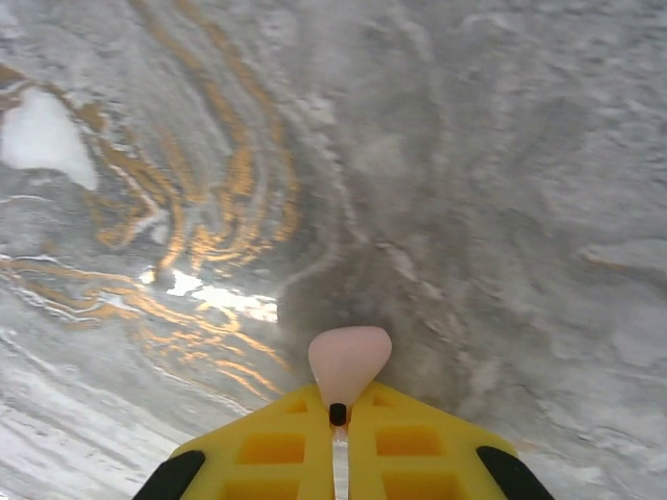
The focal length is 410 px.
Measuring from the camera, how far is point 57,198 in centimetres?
8.7

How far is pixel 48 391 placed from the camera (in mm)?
107

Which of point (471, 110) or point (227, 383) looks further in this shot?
point (227, 383)

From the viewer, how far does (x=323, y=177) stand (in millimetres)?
78

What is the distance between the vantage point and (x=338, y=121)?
74 millimetres

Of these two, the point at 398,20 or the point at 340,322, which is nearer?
the point at 398,20

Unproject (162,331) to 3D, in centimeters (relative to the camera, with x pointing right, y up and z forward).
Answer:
(-4.1, -1.9, 9.5)

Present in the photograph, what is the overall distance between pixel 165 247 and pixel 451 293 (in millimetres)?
61

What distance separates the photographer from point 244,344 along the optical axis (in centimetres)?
9.4

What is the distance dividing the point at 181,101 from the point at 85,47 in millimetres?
20

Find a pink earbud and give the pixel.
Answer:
(349, 359)

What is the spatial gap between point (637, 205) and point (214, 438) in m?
0.085

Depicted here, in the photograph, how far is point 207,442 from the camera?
66 mm

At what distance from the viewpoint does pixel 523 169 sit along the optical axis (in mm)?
73

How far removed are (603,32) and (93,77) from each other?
9.0cm

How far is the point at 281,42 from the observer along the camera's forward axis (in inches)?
2.80

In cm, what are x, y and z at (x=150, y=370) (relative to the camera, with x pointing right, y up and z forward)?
(-4.5, -3.0, 10.0)

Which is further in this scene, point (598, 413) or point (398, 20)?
point (598, 413)
